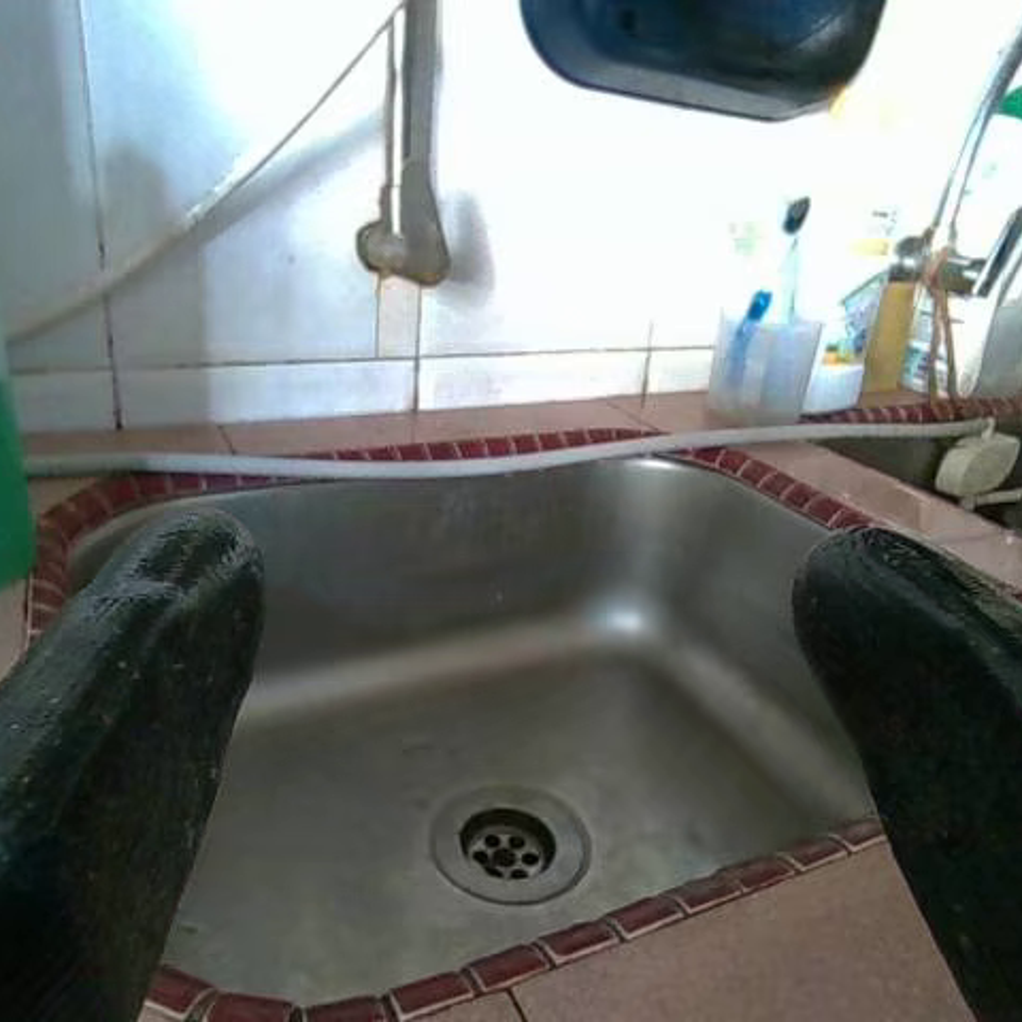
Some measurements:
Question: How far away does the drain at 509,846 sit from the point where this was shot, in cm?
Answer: 46.7

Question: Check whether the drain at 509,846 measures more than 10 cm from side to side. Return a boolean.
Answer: false

